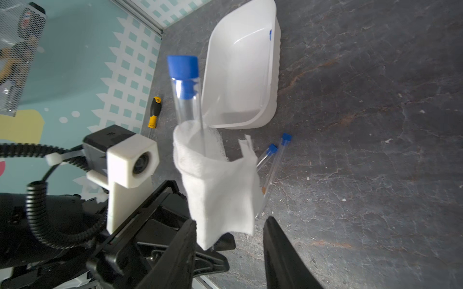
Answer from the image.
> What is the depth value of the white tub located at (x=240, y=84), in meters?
Looks like 0.389m.
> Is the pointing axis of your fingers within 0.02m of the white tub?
no
